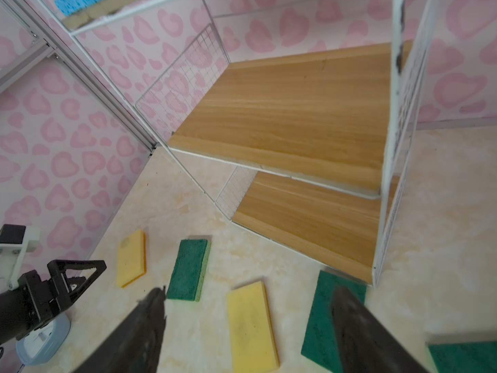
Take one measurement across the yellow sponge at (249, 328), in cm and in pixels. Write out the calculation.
True span: about 7.0 cm
Opposite edges: (230, 332), (271, 325)
Span in pixels = sqrt((271 - 230)^2 + (332 - 325)^2) = 42 px
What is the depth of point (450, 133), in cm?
44.1
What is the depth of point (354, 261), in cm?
37.1
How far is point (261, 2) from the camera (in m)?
0.418
